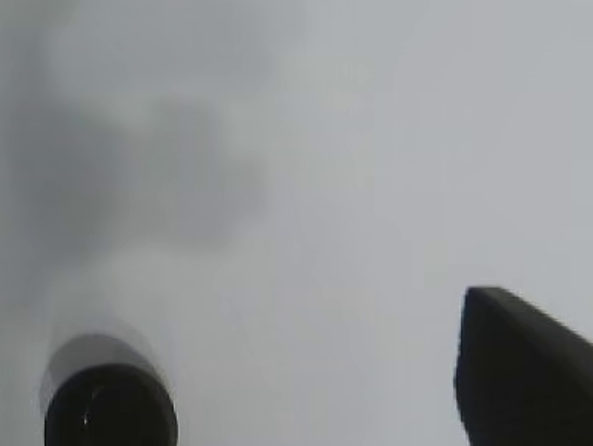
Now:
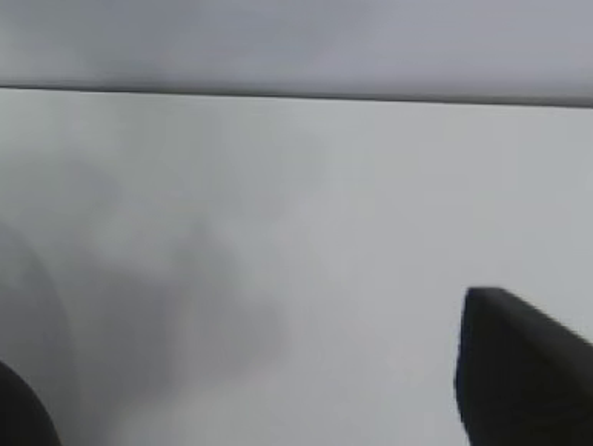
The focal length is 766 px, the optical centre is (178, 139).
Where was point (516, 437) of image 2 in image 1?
on the gripper
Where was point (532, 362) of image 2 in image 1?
on the gripper
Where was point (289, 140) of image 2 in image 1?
out of view
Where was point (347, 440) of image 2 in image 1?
[307, 190]
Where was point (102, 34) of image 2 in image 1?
out of view
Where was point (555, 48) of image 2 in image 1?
out of view
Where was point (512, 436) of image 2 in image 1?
on the gripper
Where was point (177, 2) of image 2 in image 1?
out of view
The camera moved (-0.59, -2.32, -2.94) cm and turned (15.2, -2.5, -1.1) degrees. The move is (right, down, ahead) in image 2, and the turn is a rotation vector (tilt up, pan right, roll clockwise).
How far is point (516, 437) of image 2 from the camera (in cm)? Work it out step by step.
Match in image 1: it moves with the camera, so can't triangulate
Depth by eye ≈ 10.0 cm
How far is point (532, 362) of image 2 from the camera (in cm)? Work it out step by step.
Match in image 1: it moves with the camera, so can't triangulate
Depth by eye ≈ 9.5 cm
